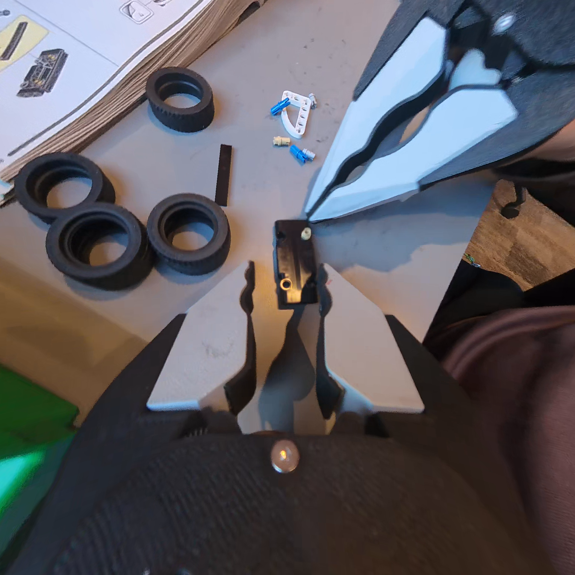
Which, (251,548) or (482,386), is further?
(482,386)

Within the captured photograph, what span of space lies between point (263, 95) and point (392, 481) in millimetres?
245

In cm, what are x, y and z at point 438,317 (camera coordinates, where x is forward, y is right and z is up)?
(25.8, 16.2, -3.3)

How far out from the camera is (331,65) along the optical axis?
217 millimetres

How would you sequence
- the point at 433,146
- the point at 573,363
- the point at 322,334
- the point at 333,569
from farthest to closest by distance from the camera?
the point at 573,363 > the point at 433,146 > the point at 322,334 > the point at 333,569

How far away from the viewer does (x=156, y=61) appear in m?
0.166

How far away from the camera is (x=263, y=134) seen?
184 millimetres

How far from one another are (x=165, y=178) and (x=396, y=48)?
0.482 feet

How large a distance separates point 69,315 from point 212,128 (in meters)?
0.153

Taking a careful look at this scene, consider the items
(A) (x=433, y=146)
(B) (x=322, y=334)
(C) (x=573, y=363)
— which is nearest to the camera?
(B) (x=322, y=334)

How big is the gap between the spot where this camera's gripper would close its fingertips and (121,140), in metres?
0.138

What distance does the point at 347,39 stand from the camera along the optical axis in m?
0.230

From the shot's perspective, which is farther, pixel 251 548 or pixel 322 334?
pixel 322 334

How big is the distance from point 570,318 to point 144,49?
1.179 feet

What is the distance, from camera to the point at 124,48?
0.156m

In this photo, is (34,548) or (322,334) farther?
(322,334)

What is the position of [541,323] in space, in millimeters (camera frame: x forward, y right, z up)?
(186, 196, -28)

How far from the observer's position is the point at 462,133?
0.107 metres

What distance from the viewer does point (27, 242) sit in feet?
0.440

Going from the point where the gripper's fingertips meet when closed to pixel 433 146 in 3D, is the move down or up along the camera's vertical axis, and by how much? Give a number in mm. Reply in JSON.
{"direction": "up", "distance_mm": 51}

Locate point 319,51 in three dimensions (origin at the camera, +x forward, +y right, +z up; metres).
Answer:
(0.219, 0.029, 0.214)

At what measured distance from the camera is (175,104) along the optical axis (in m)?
0.176

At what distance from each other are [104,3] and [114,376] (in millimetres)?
239

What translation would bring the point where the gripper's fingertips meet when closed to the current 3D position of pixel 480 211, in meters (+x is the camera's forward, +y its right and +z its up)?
(0.052, 0.164, 0.049)

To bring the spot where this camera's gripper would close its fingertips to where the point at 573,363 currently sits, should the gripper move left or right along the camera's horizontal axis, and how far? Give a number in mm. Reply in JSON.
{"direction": "right", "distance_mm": 168}

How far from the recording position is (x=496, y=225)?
44.80 inches

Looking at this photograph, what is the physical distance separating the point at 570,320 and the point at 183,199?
28.5cm
